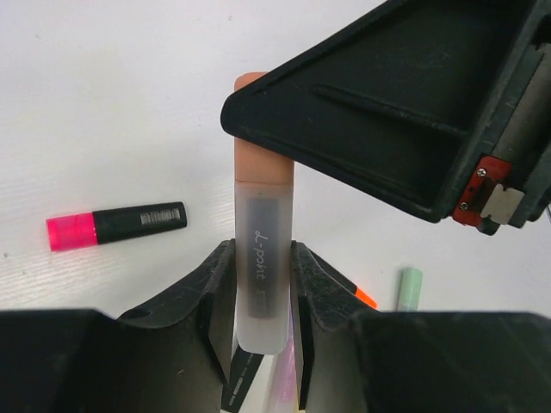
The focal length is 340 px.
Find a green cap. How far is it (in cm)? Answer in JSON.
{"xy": [411, 275], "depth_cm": 39.3}
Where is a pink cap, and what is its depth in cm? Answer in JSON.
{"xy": [70, 232], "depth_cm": 25.4}
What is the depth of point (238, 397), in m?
0.290
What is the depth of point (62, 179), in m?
0.271
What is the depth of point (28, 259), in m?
0.253
